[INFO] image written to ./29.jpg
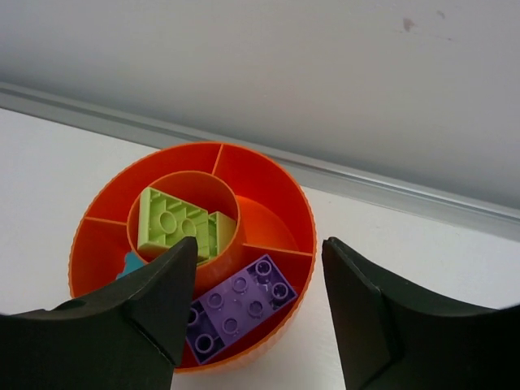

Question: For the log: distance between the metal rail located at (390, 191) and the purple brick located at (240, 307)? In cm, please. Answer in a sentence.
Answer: Between the metal rail located at (390, 191) and the purple brick located at (240, 307), the distance is 23.4 centimetres.

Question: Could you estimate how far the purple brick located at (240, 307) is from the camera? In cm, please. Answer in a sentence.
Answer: The camera sees the purple brick located at (240, 307) at a depth of 17.4 centimetres.

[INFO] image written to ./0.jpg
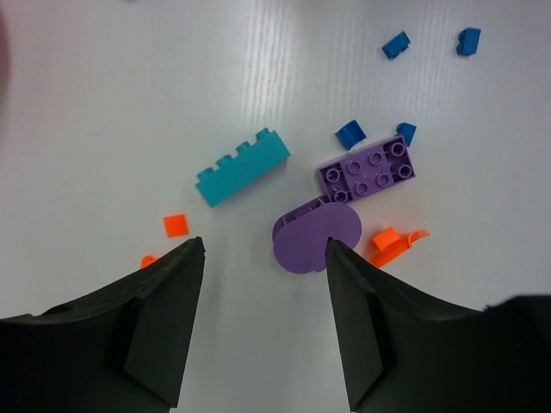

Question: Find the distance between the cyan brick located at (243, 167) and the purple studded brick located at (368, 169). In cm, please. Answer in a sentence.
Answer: From the cyan brick located at (243, 167) to the purple studded brick located at (368, 169) it is 8.7 centimetres.

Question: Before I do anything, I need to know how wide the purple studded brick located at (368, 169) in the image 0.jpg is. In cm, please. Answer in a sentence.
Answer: Width-wise, the purple studded brick located at (368, 169) in the image 0.jpg comes in at 3.1 centimetres.

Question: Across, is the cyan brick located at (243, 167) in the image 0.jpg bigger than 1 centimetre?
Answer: Yes.

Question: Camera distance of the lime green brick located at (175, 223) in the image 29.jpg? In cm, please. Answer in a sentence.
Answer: Relative to the camera, the lime green brick located at (175, 223) in the image 29.jpg sits at a depth of 18.0 centimetres.

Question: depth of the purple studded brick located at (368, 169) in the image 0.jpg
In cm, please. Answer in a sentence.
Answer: The depth of the purple studded brick located at (368, 169) in the image 0.jpg is 23.4 centimetres.

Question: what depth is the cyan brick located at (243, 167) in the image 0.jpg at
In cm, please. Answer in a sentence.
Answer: The z-distance from the camera to the cyan brick located at (243, 167) in the image 0.jpg is 21.9 centimetres.

